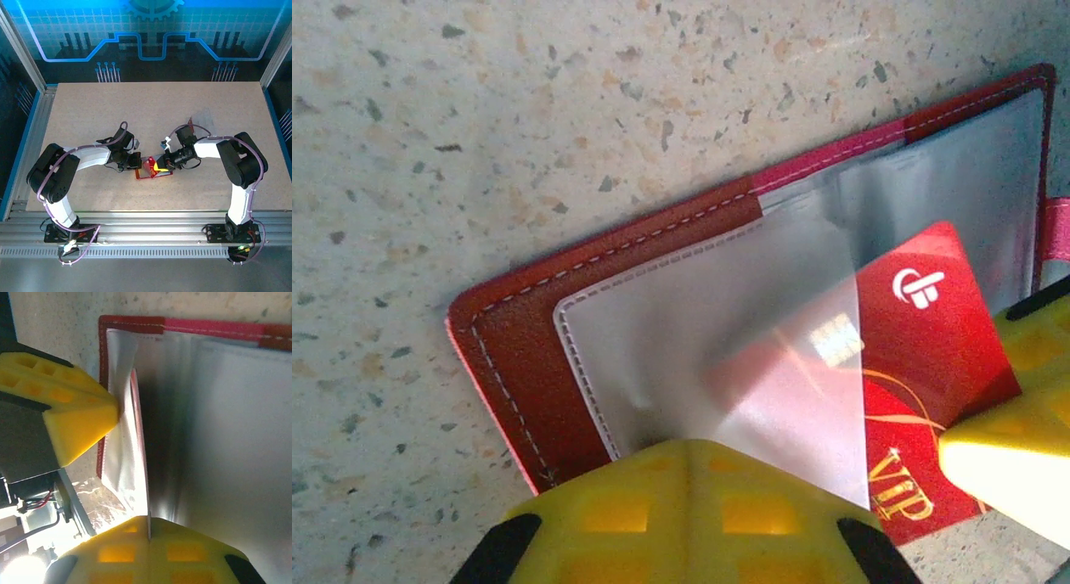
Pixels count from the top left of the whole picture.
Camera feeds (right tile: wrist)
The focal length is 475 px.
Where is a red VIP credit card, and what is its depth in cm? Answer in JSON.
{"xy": [930, 347], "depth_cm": 10.0}
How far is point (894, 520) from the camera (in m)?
0.119
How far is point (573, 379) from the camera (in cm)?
8.0
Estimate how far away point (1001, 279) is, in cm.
13.6
